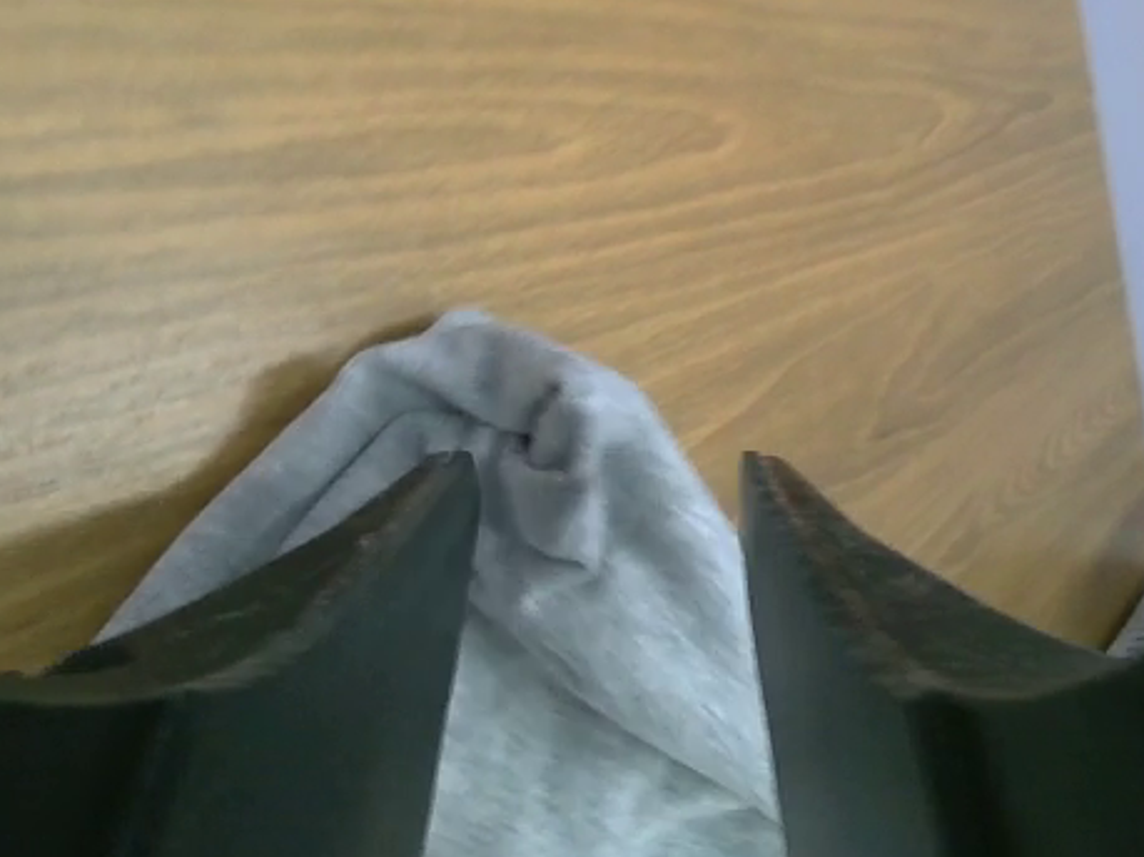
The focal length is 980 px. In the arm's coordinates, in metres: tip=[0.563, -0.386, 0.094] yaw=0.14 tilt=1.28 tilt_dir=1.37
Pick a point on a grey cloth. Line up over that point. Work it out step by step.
Grey cloth: at (606, 798)
Where the gripper would land: (382, 500)
Gap right in the picture ≈ 0.057 m
Gap up in the picture ≈ -0.062 m
Picture right, in the arm's axes = (cos(yaw), sin(yaw)) = (cos(0.14), sin(0.14)) = (0.990, 0.140)
Picture up, in the arm's axes = (-sin(yaw), cos(yaw)) = (-0.140, 0.990)
Move = gap right × picture right + gap up × picture up = 0.057 × (0.990, 0.140) + (-0.062) × (-0.140, 0.990) = (0.065, -0.053) m
Target = tip + move = (0.563, -0.386) + (0.065, -0.053) = (0.628, -0.439) m
Distance to move = √(0.065² + (-0.053)²) = 0.084 m
Lined up before the move (within 0.02 m)? 0.084 ≥ 0.02, so no
